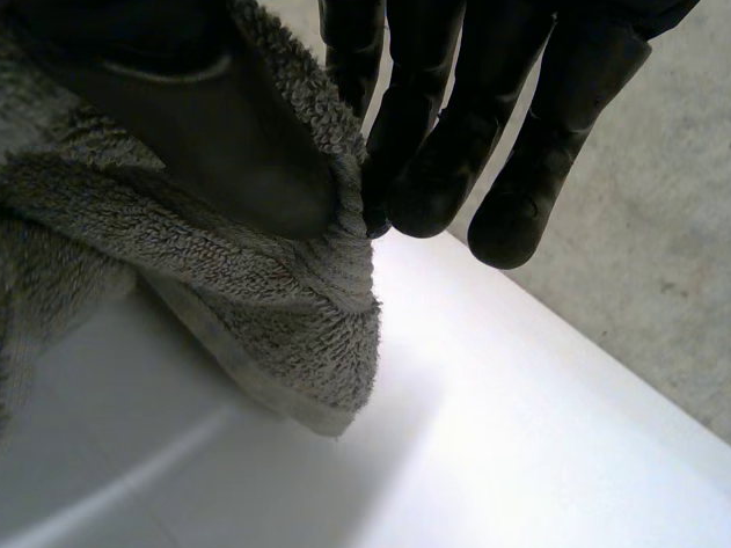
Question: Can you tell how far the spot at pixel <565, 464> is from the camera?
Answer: 34.2 centimetres.

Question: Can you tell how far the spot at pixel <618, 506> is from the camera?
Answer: 33.2 centimetres.

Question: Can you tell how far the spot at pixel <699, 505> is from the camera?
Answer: 39.2 centimetres.

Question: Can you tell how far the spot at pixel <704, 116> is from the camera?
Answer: 49.6 centimetres.

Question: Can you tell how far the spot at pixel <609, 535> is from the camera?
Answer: 30.0 centimetres.

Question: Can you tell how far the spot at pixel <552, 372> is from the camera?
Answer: 45.5 centimetres.

